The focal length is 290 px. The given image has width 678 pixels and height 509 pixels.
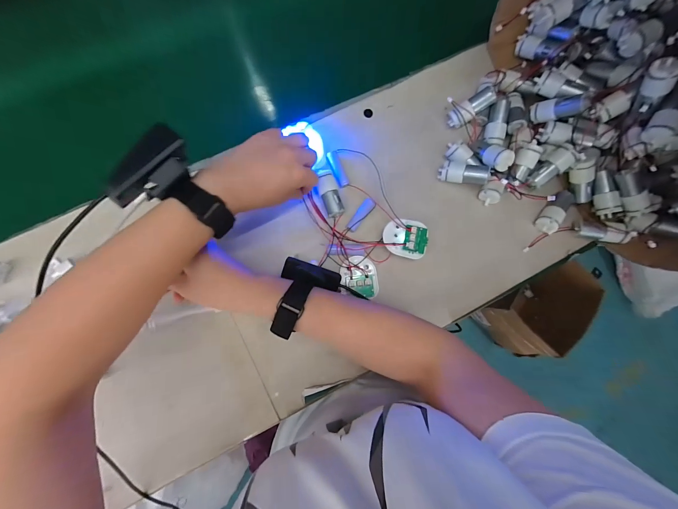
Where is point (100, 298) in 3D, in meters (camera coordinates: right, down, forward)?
(-0.163, 0.029, 0.198)

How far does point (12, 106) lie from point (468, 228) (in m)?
0.850

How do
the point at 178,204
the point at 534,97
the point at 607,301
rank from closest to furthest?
the point at 178,204 → the point at 534,97 → the point at 607,301

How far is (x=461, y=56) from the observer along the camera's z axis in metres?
0.444

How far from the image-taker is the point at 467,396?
25.5 cm

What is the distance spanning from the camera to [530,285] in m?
1.160

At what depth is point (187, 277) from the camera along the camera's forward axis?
0.954 ft

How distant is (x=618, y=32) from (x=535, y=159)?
168mm

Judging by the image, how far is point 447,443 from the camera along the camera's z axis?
0.683ft

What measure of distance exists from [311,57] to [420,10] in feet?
0.823

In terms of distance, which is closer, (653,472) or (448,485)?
(448,485)

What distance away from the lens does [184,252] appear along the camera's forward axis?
24.5cm

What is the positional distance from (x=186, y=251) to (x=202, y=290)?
0.066 meters

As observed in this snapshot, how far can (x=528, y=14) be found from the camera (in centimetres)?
40.3

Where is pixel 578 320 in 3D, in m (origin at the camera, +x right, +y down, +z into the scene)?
(0.825, 0.226, 1.008)

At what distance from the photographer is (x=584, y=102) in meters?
0.353

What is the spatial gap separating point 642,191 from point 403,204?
11.61 inches

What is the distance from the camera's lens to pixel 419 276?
508mm

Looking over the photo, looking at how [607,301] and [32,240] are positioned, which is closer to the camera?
[32,240]

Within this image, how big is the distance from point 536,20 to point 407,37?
1.012 ft

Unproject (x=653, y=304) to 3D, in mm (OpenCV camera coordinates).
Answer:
(1221, 193, 1134)

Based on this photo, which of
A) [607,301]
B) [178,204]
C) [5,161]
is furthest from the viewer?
[607,301]

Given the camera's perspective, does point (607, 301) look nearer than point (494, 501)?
No
